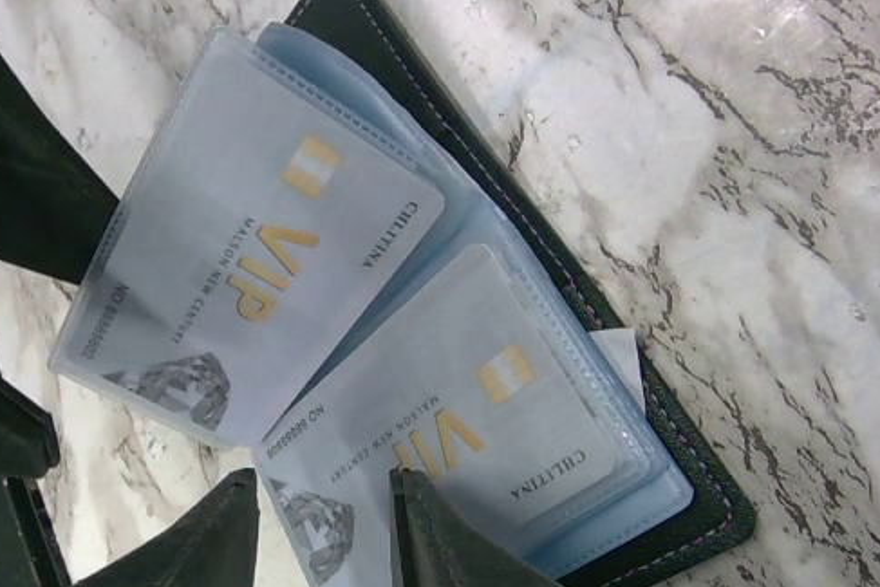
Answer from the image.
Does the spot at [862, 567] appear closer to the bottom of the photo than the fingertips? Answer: yes
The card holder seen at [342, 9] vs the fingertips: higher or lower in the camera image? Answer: higher
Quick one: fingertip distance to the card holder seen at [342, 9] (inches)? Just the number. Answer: 4.5
